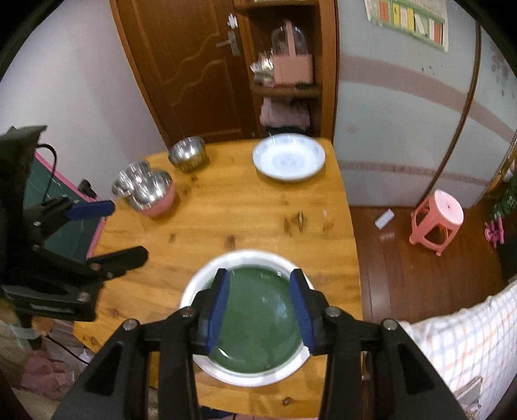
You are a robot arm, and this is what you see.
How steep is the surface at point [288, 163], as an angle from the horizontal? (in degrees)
1
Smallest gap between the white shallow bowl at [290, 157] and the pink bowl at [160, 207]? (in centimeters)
20
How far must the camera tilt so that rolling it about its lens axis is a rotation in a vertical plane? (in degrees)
52
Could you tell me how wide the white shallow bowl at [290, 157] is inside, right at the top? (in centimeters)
17
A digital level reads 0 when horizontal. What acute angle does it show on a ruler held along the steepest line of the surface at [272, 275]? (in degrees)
4
